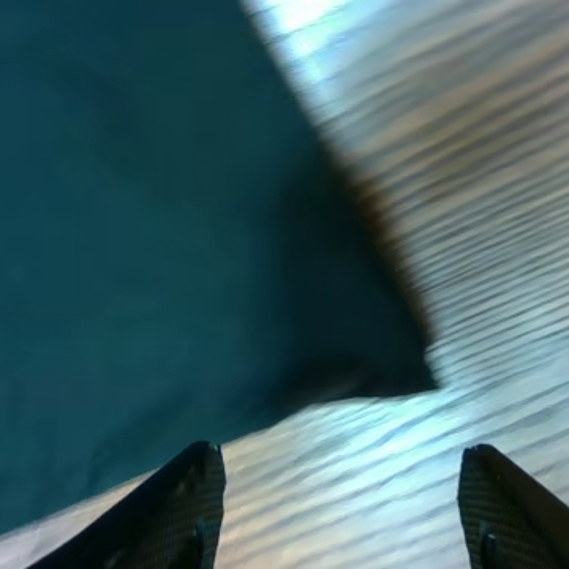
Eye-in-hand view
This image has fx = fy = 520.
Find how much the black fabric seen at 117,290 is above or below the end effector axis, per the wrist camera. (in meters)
Up: 0.005 m
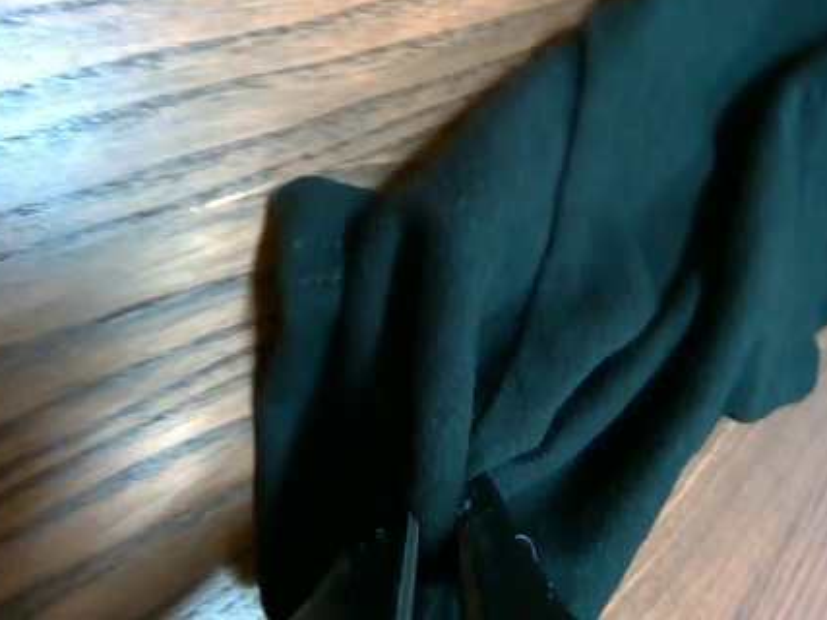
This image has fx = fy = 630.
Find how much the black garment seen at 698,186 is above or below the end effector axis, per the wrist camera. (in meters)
Up: 0.020 m
